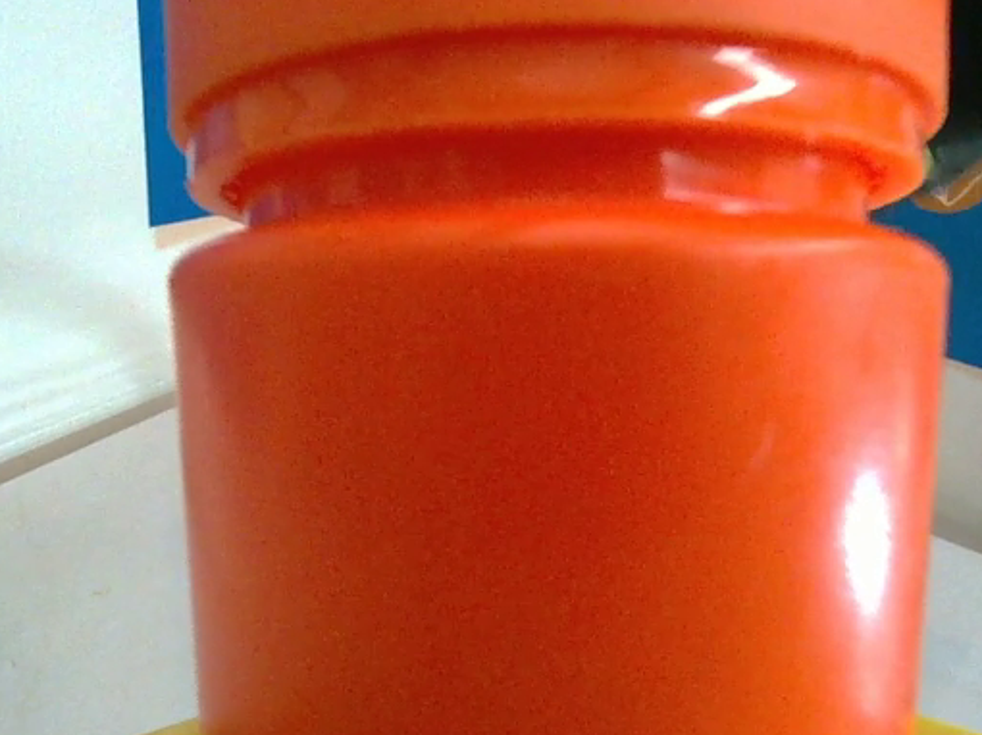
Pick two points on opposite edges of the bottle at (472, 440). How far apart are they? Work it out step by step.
True size ≈ 5.5 cm
Edges: (183, 440), (934, 440)
Size in the image = 934 - 183 = 751 px
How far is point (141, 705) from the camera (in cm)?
33.7
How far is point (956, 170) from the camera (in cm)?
12.4
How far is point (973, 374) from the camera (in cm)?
60.5
